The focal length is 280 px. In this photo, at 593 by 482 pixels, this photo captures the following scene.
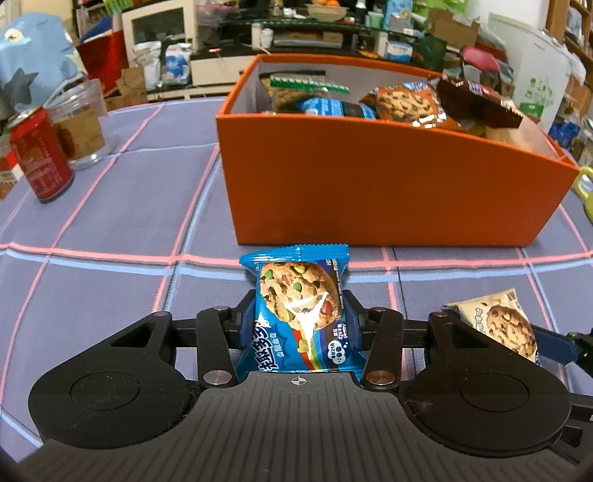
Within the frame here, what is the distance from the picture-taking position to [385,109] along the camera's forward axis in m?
0.191

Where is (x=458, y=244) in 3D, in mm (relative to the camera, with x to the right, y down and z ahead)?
(130, 10, 206)

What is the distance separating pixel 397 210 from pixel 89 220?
278mm

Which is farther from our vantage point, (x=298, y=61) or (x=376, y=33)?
(x=376, y=33)

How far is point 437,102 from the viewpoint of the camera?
0.176m

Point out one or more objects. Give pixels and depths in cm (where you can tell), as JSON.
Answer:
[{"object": "checked tablecloth", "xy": [111, 208], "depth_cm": 22.7}, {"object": "red can", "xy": [41, 156]}, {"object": "blue cookie packet", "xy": [300, 308], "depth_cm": 13.1}, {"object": "orange box", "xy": [371, 185], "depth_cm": 16.0}]

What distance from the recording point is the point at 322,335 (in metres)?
0.125

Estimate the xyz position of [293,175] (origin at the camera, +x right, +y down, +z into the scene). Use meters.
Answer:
(-0.005, -0.032, 0.156)

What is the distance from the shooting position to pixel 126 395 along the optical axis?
1.83 inches

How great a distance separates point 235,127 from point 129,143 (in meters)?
0.280

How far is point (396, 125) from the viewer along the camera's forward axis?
130 millimetres

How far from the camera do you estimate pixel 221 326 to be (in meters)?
0.088

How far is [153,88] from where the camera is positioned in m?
1.277

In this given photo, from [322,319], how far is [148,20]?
1.816 m

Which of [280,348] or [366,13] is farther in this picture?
[366,13]

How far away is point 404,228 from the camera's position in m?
0.189

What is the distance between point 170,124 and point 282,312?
0.344 metres

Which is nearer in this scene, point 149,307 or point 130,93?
point 149,307
